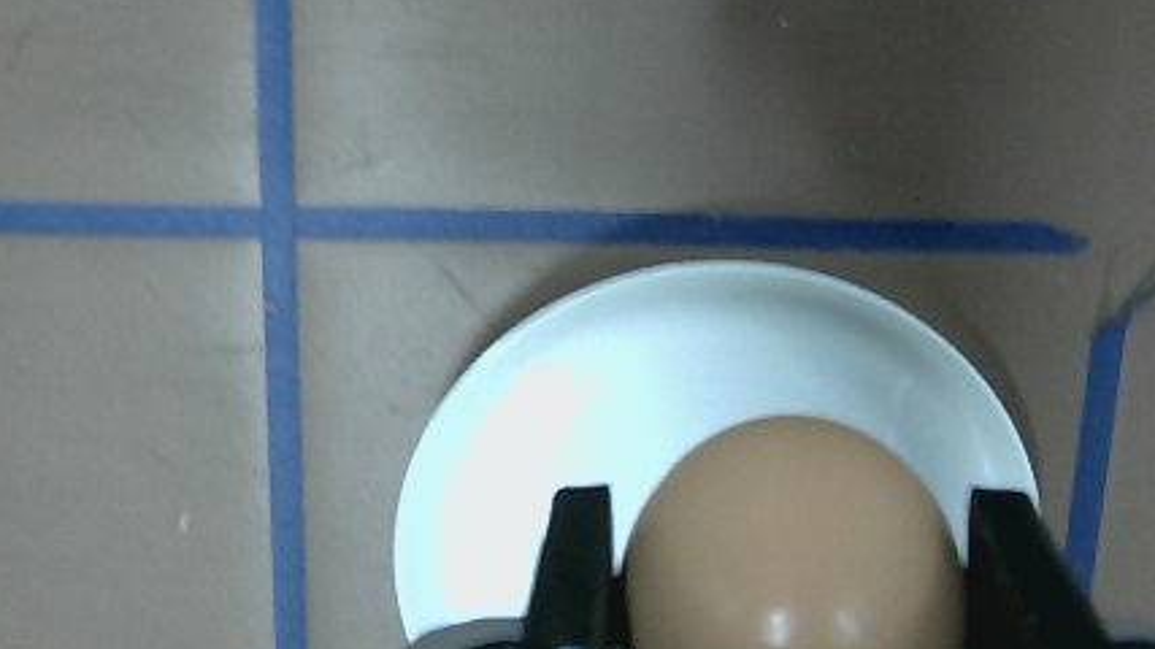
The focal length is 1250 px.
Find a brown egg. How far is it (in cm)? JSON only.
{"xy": [788, 563], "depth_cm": 13.4}
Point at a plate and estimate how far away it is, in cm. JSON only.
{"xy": [609, 385], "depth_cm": 32.8}
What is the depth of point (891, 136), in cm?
31.9
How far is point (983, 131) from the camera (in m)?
0.319
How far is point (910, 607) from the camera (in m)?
0.134
